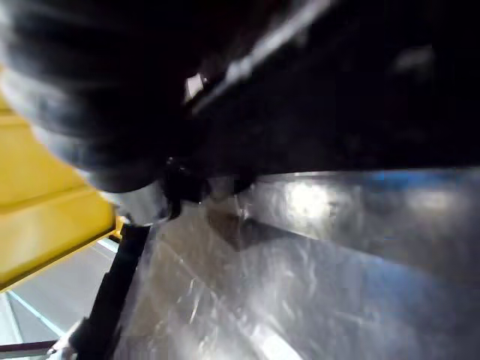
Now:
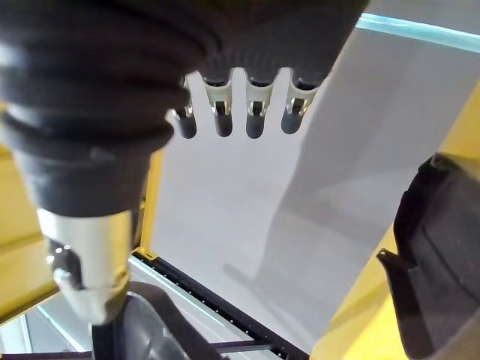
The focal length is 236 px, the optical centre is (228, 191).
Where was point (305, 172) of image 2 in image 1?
hidden
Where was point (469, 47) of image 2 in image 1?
out of view
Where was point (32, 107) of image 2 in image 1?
moved
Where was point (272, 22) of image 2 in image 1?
moved
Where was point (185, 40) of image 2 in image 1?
on the gripper
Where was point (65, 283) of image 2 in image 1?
on the gripper
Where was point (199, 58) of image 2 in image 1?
on the gripper
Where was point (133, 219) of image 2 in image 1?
on the gripper
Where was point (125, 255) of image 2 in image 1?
on the gripper
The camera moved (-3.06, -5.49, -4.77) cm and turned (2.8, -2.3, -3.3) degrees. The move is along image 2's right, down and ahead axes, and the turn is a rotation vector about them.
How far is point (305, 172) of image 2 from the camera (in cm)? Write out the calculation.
Match in image 1: hidden, so can't triangulate
Depth by eye ≈ 74.4 cm
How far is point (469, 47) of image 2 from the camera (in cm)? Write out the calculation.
Match in image 1: out of view, so can't triangulate
Depth by eye ≈ 50.6 cm
